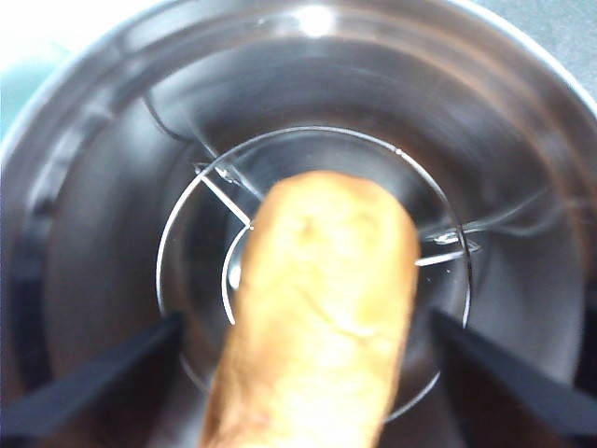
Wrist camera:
Pointing the TCP at the orange-brown oblong potato at (322, 318) means moving it in the image up.
To be in line with the orange-brown oblong potato at (322, 318), the fingertips should slide 0.3 cm to the right.
